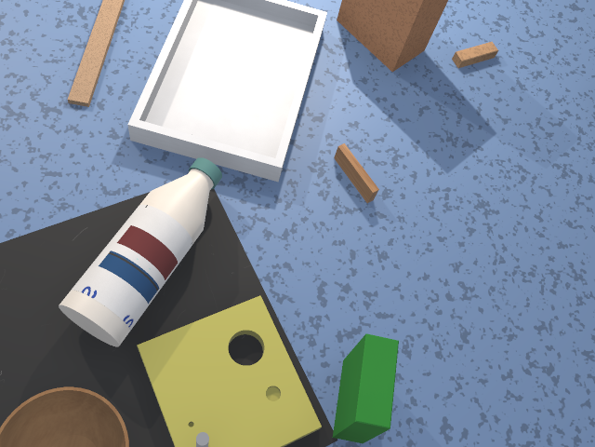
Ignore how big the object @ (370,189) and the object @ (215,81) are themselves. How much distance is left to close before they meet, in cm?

Approximately 4.9 cm.

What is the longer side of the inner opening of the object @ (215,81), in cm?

Approximately 20.3 cm.

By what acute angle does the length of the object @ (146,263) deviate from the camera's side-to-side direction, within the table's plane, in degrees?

Approximately 61°.

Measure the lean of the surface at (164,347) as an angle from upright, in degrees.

Approximately 90°.

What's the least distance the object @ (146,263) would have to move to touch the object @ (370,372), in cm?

Approximately 17.0 cm.

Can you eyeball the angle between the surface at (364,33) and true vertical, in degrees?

Approximately 0°.

